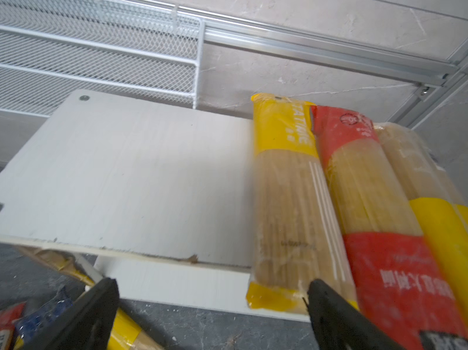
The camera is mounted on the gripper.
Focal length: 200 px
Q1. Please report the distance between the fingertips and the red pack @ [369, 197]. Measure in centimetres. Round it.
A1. The straight-line distance between the gripper tips and the red pack @ [369, 197] is 18 centimetres.

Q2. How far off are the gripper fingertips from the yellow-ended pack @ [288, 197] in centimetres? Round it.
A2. Distance from the fingertips to the yellow-ended pack @ [288, 197]: 11 centimetres.

